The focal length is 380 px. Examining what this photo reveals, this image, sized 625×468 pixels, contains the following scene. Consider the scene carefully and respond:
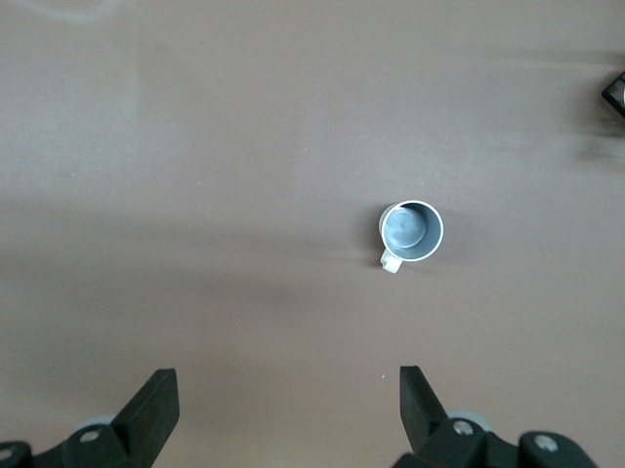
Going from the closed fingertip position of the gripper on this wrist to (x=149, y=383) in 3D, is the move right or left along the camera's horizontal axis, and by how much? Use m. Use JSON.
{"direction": "left", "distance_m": 0.049}

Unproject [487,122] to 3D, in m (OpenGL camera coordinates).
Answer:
(0.261, 0.171, -0.568)

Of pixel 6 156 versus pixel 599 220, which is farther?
pixel 6 156

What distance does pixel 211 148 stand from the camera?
2.031 feet

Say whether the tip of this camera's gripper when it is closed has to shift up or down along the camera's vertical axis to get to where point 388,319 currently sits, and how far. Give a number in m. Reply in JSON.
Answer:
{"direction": "down", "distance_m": 0.077}

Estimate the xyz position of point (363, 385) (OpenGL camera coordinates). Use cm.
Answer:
(8.2, -25.3, -63.4)

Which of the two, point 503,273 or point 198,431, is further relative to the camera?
point 198,431

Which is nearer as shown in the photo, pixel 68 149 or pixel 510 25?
pixel 510 25

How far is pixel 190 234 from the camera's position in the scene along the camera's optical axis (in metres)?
0.64

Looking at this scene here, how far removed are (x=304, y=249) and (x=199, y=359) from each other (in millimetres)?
272

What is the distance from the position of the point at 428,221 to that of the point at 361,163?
0.450 feet

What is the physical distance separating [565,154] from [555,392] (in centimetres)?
37.6

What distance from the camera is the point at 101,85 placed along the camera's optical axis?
627 mm

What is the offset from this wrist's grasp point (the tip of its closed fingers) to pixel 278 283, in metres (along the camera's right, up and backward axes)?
(-0.049, -0.020, -0.467)

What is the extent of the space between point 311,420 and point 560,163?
0.58m

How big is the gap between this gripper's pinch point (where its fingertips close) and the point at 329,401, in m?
0.53

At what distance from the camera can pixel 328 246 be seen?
615mm

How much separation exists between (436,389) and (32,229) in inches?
29.73

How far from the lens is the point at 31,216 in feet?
2.19

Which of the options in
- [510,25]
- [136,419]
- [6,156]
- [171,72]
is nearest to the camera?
[136,419]

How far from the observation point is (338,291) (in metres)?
0.62

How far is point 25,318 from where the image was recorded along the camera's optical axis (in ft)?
2.27

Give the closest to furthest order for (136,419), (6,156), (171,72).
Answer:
(136,419)
(171,72)
(6,156)

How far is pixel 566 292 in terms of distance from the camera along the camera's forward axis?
582 mm

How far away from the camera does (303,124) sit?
59.9 centimetres

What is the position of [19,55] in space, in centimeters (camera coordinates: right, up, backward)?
(-50.2, 30.7, -63.7)

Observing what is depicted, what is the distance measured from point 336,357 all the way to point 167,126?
0.48 meters
